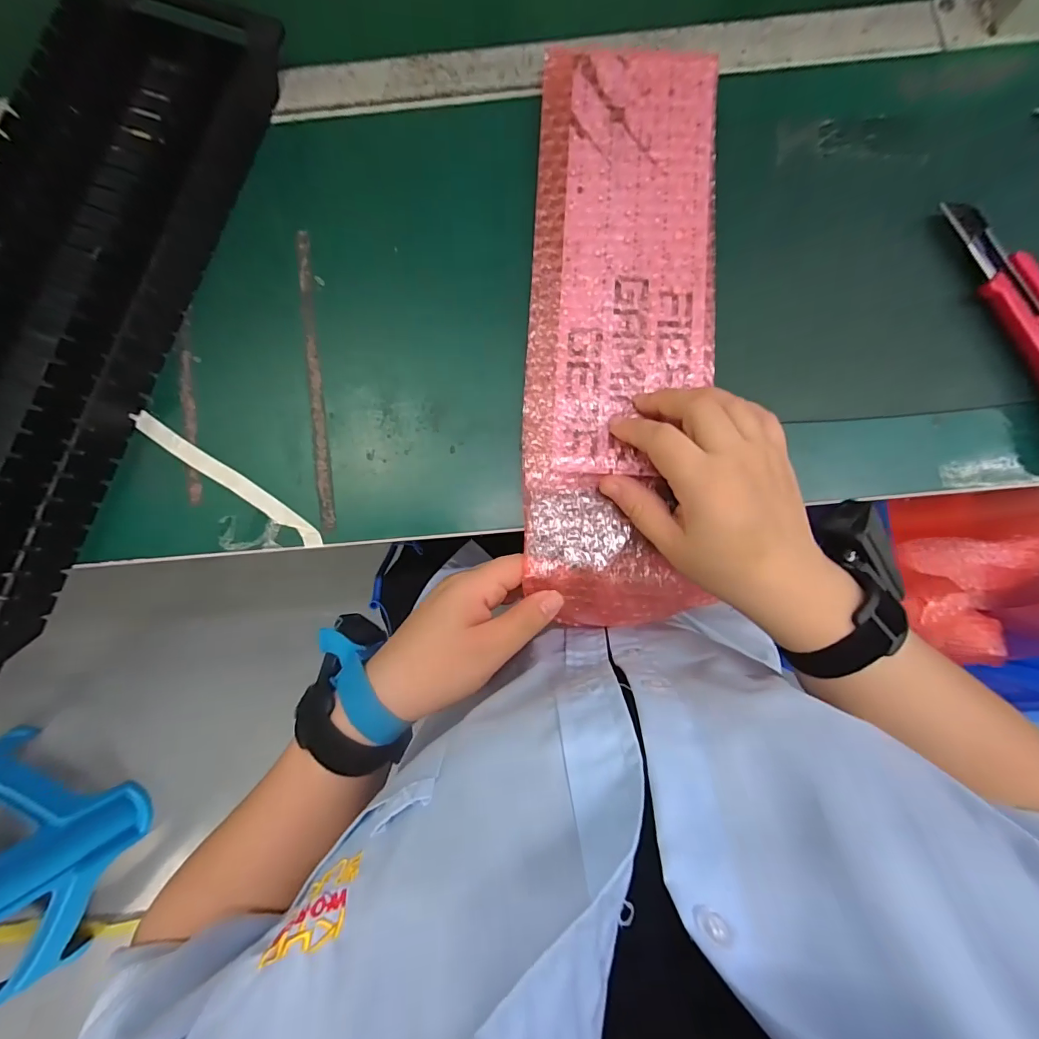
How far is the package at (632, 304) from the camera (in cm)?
30.1
